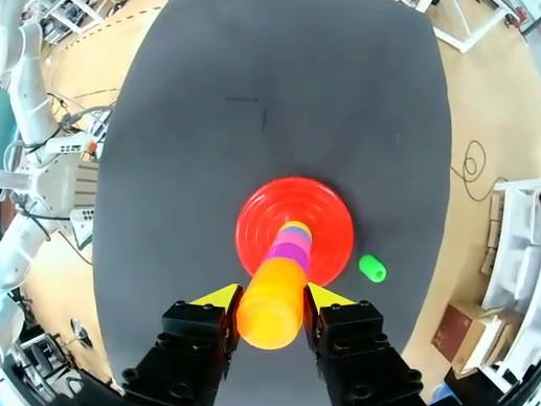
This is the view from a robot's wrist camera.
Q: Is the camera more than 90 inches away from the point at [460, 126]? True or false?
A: False.
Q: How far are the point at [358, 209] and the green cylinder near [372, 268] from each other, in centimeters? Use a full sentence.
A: The real-world distance between the point at [358, 209] and the green cylinder near [372, 268] is approximately 8.9 centimeters.
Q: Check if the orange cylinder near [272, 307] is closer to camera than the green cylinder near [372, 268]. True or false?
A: True.
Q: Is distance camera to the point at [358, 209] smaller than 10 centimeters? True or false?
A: False.
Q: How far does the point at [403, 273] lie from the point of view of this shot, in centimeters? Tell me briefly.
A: The depth of the point at [403, 273] is 29.9 centimeters.
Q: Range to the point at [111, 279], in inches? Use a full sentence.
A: Looking through the camera, the point at [111, 279] is about 15.2 inches away.
